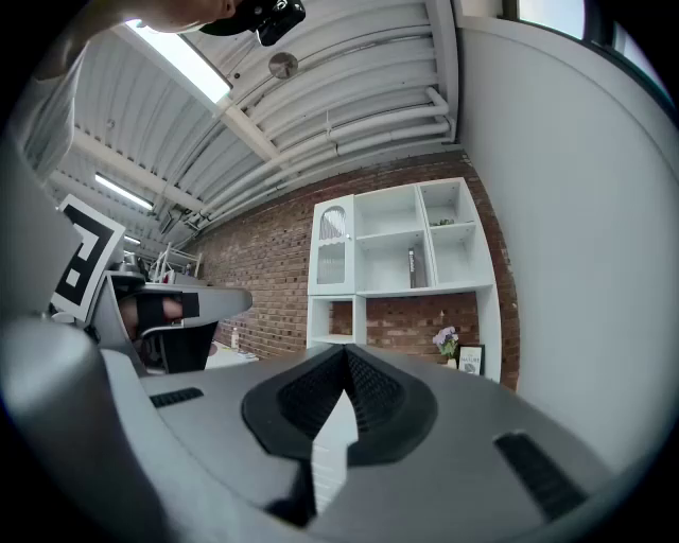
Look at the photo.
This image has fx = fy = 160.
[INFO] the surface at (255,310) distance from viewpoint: 151.6 centimetres.
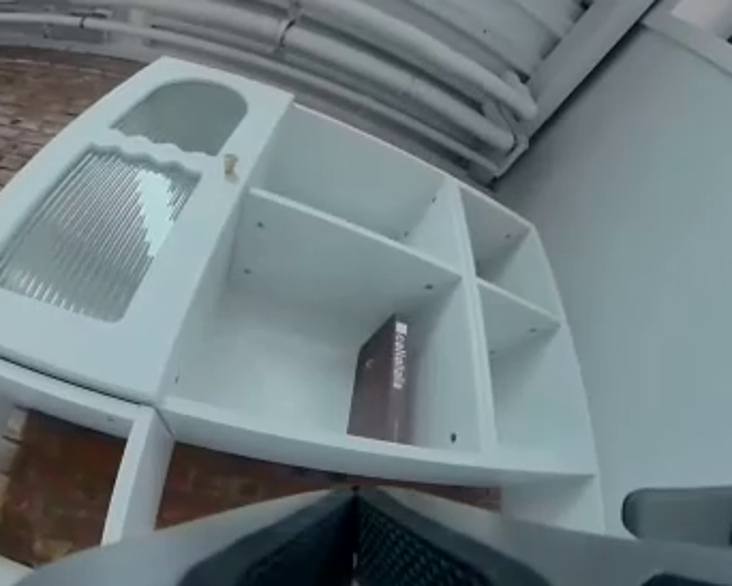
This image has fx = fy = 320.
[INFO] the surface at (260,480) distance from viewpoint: 50.0 centimetres.
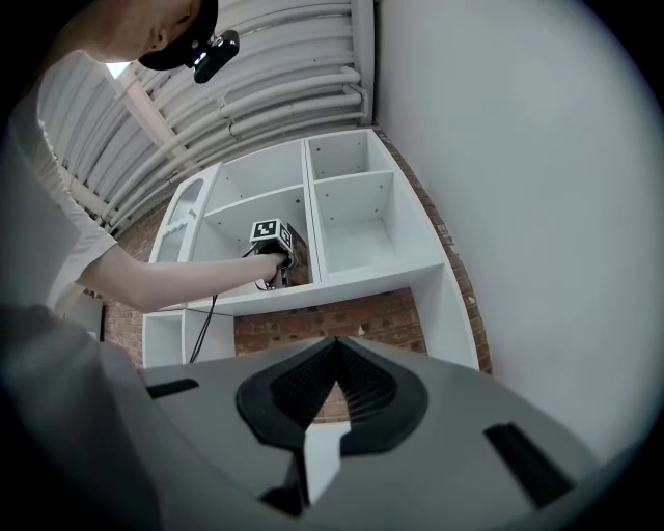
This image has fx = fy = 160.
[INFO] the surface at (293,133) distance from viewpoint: 105.1 centimetres.
